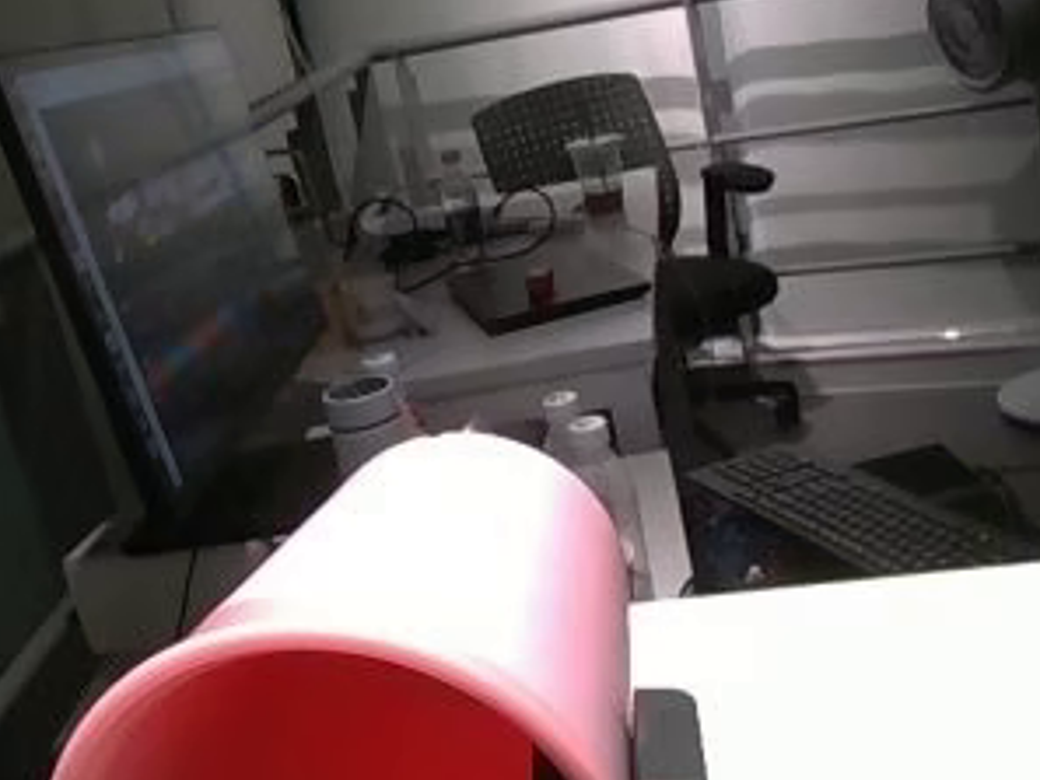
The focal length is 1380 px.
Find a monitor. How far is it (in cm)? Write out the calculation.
Location: (127, 138)
Edge pixels: (96, 46), (246, 434)
Span in pixels = sqrt((246 - 96)**2 + (434 - 46)**2) = 416 px
True span ~ 35.0 cm
Distance from the camera = focal length * true span / span in pixels = 1380 * 35.0 / 416 = 116.1 cm
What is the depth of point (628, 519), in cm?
117.8
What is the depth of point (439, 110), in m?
3.444
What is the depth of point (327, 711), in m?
0.201
